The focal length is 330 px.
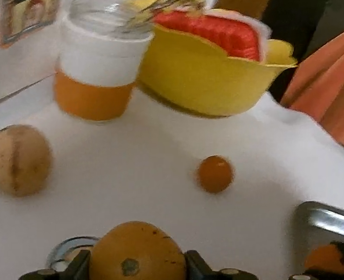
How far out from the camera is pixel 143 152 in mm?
300

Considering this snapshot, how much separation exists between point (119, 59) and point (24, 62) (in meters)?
0.08

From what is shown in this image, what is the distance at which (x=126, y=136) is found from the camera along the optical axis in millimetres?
312

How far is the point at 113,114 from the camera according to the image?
1.030ft

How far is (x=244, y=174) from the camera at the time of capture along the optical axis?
323mm

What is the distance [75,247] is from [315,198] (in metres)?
0.26

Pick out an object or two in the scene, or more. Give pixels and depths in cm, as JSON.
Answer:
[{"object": "big speckled orange fruit", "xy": [137, 272], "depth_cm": 12.2}]

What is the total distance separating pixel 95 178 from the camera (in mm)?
252

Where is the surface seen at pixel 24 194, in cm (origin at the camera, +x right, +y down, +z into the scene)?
(-10.2, 3.7, 20.8)

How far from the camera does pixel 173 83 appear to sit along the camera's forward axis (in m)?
0.35

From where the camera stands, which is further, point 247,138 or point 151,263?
point 247,138

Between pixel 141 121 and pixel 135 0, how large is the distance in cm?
16.6

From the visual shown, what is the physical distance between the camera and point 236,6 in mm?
472

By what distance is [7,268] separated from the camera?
165 millimetres

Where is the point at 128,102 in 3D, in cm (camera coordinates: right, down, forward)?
(-4.4, -3.9, 33.2)

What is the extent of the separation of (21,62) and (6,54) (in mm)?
25

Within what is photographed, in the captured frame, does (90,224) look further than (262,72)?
No

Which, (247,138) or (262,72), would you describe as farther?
(247,138)
